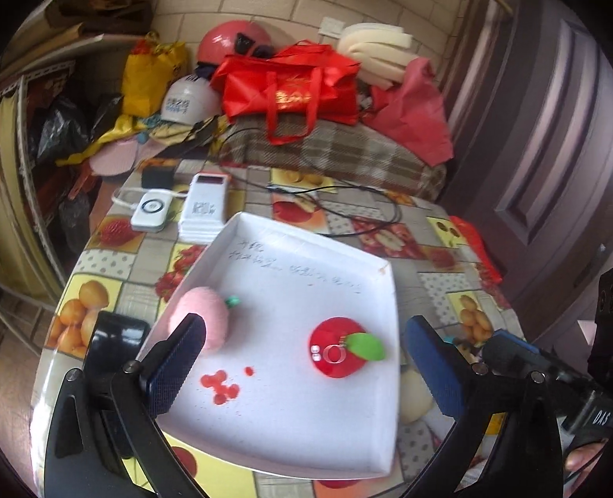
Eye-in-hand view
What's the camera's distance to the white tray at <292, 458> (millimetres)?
168
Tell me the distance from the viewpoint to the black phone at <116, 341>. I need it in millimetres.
189
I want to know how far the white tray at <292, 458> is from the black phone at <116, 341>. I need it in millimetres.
222
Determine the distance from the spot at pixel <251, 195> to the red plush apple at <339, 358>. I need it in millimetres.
363
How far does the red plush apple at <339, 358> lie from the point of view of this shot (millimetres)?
221
